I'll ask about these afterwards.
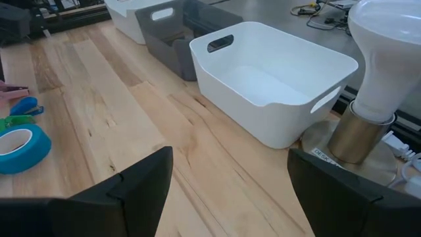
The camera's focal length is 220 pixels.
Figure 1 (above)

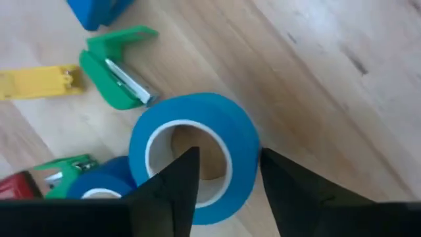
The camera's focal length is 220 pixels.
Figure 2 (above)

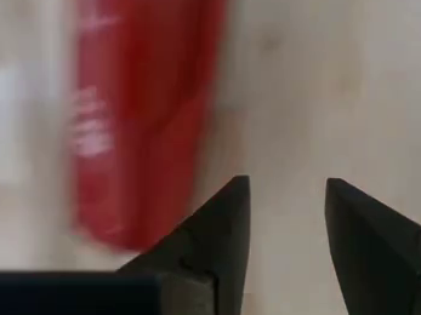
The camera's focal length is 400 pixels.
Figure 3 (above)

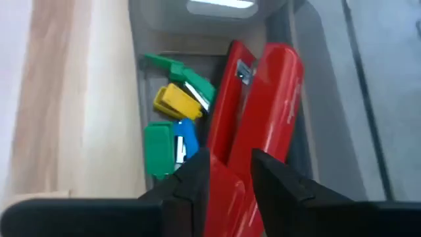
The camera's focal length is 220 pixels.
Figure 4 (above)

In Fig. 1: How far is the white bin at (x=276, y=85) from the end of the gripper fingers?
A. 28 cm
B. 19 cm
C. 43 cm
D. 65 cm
A

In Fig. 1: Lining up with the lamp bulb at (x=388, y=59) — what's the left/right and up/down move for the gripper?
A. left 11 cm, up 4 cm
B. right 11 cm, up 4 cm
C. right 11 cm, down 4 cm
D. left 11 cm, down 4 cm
B

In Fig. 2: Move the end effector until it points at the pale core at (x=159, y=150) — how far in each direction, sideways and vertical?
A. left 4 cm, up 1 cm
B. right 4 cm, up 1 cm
A

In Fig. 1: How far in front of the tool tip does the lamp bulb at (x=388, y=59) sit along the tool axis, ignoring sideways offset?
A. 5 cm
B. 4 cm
A

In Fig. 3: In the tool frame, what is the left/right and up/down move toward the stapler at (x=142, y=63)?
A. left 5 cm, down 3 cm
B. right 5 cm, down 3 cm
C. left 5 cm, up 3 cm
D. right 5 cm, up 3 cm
C

